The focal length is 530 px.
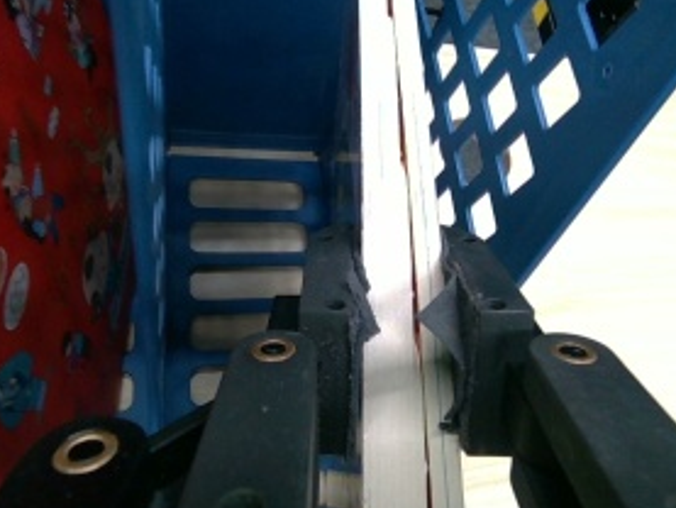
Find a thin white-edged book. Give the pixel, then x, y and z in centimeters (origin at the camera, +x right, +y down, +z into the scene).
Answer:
[391,255], at (1.0, 0.0, 9.7)

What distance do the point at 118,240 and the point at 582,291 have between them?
0.830ft

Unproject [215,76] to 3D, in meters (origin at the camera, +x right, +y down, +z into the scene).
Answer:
(-0.054, -0.078, 0.234)

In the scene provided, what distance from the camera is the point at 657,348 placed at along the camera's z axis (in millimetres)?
310

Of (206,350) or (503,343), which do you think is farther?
(206,350)

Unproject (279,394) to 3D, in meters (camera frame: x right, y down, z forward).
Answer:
(-0.007, 0.017, 0.065)

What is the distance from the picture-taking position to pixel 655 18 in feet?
0.284

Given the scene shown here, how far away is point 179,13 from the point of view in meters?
0.197

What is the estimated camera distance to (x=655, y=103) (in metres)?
0.088

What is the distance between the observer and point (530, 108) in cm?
11.9

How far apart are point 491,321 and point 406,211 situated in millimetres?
34

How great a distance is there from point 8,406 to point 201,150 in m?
0.170

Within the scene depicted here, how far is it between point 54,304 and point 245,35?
4.92 inches

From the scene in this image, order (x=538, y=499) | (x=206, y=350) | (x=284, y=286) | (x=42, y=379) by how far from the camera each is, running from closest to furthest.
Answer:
(x=538, y=499)
(x=42, y=379)
(x=206, y=350)
(x=284, y=286)

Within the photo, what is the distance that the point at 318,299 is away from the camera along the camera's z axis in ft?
0.272

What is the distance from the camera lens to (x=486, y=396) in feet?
0.263

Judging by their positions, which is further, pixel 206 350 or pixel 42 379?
pixel 206 350

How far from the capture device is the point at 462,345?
0.276ft
